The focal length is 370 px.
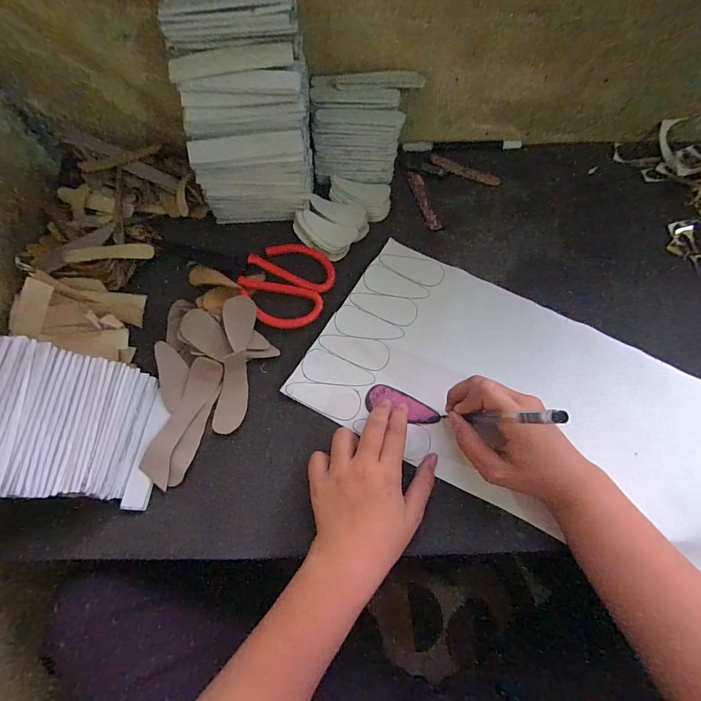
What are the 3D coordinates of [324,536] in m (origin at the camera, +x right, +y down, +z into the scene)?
(-0.020, 0.143, 0.286)

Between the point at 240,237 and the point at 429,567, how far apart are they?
45.8cm

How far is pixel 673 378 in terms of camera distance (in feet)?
1.177

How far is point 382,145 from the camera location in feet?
1.301

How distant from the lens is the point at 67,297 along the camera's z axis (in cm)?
37.0

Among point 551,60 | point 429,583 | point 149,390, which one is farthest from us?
point 429,583

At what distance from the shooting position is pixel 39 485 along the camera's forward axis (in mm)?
268

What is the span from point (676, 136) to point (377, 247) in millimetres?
396

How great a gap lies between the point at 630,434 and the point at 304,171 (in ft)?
1.303

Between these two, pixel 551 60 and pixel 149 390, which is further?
pixel 551 60

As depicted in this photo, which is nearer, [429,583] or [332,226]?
[332,226]

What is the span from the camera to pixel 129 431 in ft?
1.069

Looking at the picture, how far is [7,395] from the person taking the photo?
0.259m

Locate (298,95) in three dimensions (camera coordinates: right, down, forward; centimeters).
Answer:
(-4.6, -22.7, 33.0)

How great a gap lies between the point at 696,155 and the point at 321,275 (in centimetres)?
45.8

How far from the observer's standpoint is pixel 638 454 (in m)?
0.335

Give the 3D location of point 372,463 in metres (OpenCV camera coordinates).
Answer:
(0.018, 0.092, 0.300)

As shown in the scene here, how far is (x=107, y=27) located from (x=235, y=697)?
22.04 inches

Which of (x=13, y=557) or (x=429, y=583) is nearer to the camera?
(x=13, y=557)

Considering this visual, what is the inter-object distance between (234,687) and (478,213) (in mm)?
486

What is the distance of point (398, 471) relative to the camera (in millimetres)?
306

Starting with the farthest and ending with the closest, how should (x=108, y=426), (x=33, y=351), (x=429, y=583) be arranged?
(x=429, y=583), (x=108, y=426), (x=33, y=351)

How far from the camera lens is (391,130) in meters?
0.385
